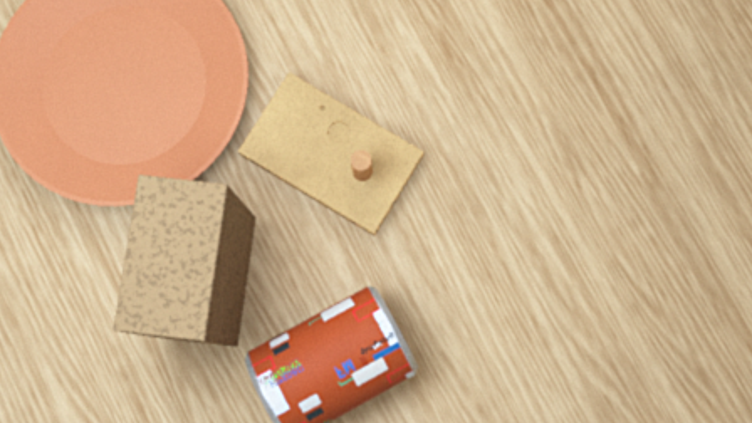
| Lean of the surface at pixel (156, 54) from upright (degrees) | 90 |
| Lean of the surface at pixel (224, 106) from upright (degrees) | 61 |
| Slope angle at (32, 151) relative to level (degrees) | 30 |
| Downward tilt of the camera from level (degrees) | 82 |
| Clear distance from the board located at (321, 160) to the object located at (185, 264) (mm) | 36 |
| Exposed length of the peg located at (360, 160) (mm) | 50 |
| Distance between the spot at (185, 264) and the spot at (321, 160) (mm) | 191 |
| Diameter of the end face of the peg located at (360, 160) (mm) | 16 |
